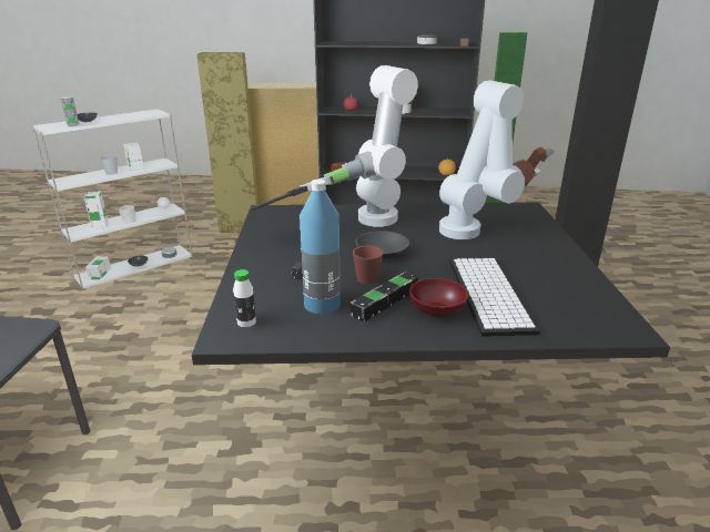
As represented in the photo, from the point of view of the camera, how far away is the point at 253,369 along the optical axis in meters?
2.26

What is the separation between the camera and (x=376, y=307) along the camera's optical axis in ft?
4.19

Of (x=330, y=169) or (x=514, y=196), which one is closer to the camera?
(x=514, y=196)

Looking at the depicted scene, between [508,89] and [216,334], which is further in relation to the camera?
[508,89]

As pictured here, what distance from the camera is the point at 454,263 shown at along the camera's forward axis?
1.49 meters

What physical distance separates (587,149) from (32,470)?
8.144 ft

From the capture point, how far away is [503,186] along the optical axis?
60.93 inches

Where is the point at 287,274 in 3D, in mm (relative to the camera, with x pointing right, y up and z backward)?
(-180, -22, -1468)

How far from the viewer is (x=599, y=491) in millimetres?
1714

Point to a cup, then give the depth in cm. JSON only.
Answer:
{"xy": [367, 266], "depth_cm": 138.8}

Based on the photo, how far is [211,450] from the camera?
1.87 metres

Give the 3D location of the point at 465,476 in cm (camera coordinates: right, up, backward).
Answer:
(35.6, -67.9, -176.9)

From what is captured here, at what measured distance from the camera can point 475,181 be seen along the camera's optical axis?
1611 mm

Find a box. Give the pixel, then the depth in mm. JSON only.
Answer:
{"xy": [382, 297], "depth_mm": 1285}

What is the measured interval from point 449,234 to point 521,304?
1.376 feet

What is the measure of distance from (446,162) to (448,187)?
998mm

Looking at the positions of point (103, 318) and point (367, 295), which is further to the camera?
point (103, 318)

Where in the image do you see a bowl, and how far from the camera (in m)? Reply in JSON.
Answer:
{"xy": [438, 296], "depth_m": 1.341}

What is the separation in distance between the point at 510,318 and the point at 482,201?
504mm

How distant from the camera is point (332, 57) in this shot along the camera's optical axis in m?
2.57

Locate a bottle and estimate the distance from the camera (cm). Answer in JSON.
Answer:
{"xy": [320, 252], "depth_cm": 121.7}
